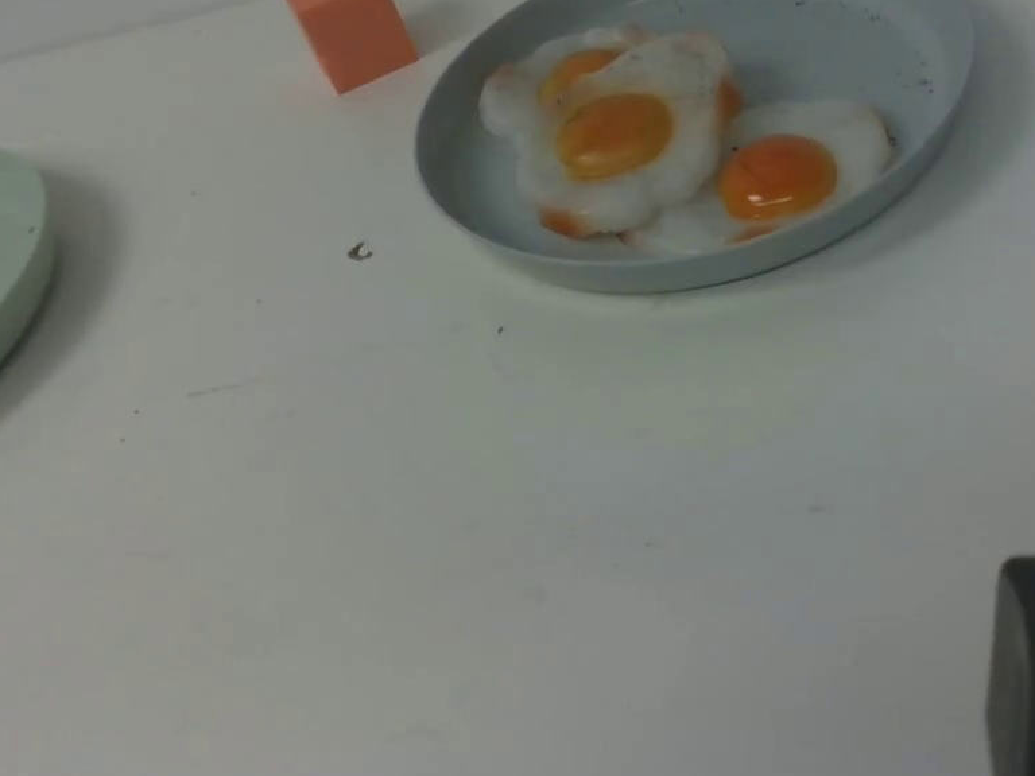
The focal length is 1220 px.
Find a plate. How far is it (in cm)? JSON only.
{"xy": [834, 12], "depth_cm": 44.4}
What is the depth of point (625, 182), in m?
0.379
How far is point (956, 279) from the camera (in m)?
0.337
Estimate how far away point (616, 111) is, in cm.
39.4
